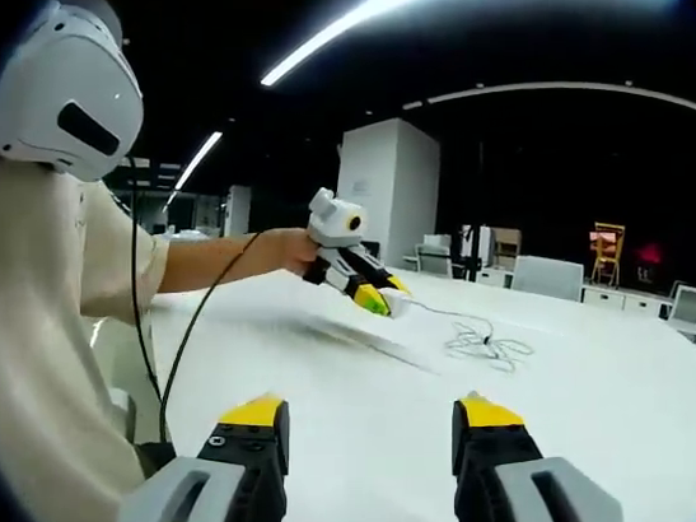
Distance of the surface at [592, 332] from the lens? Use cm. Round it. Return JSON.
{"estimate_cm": 40}

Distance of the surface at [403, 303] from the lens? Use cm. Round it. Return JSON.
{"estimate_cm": 34}

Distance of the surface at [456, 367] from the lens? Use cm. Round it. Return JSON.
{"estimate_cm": 29}

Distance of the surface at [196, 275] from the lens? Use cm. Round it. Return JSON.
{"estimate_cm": 39}

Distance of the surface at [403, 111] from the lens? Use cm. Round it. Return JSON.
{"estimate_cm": 290}

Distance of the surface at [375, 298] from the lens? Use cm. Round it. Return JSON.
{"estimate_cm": 35}

